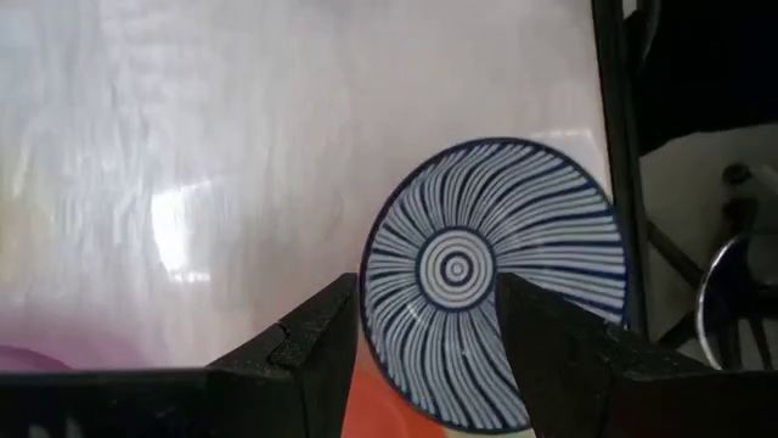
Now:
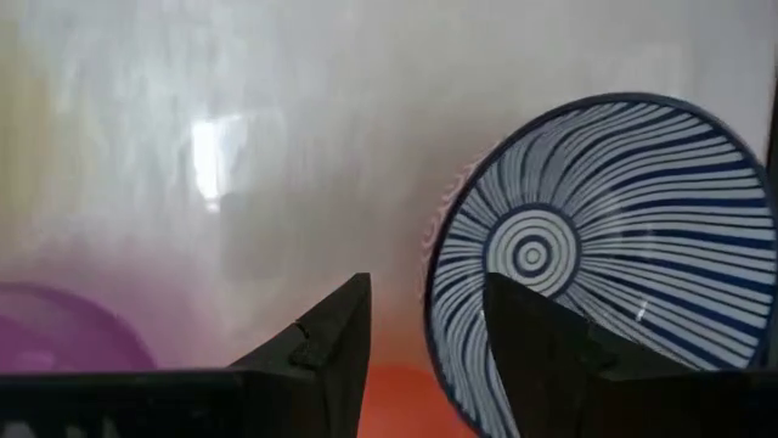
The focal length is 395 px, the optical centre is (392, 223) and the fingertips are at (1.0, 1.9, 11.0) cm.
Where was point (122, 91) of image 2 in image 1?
[69, 171]
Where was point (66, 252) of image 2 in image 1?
[20, 319]
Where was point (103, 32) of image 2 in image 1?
[53, 122]
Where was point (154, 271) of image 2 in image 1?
[106, 327]
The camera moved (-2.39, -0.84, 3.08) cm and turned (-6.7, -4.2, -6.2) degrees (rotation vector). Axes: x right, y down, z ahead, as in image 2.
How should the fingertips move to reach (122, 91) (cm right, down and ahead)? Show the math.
Same point in image 1: (69, 171)
Lens distortion: small
With the camera's turn undone = (69, 171) rotated by (6.7, 4.2, 6.2) degrees = (116, 95)
Disparity in x = 116 − 122 = -6 px, too small to triangulate
Estimated depth ≈ 14.8 cm
Right of the camera ≈ -10.3 cm
Down from the camera ≈ -5.0 cm
Offset = (right, down, depth) − fingertips = (-10.3, -5.0, 14.8) − (1.0, 1.9, 11.0) = (-11.3, -6.9, 3.8) cm
Would the fingertips close on that exact spot? no
